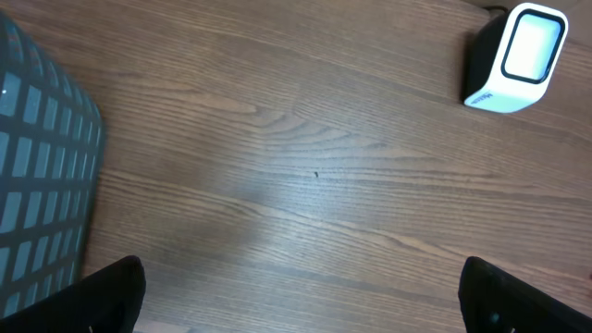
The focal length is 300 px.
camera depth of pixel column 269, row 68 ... 40.0 cm
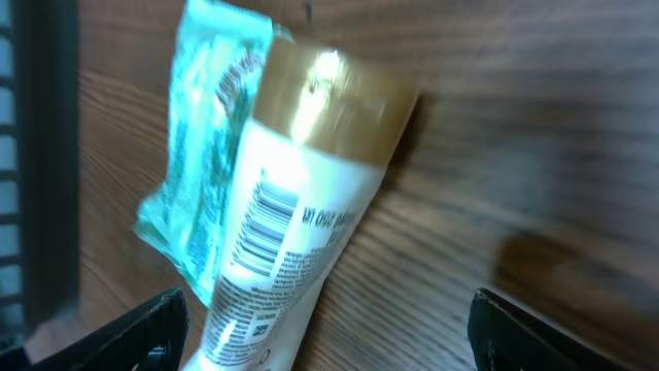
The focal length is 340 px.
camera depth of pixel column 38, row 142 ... 27.8 cm
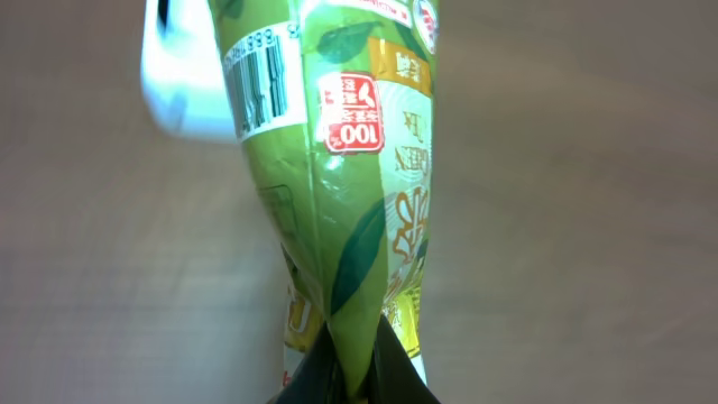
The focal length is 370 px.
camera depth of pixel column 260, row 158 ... 7.7 cm
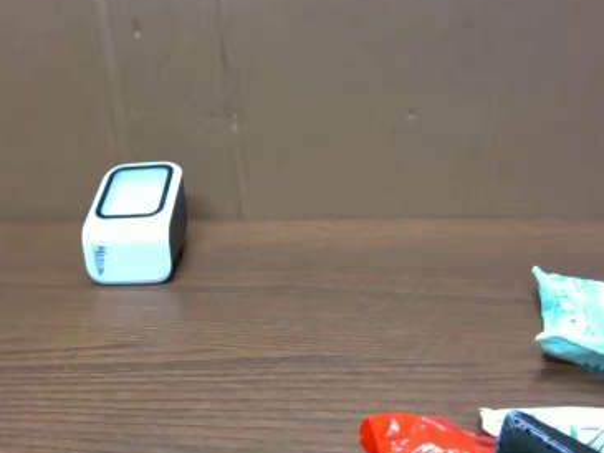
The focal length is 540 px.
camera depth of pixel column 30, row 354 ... 41.7 cm
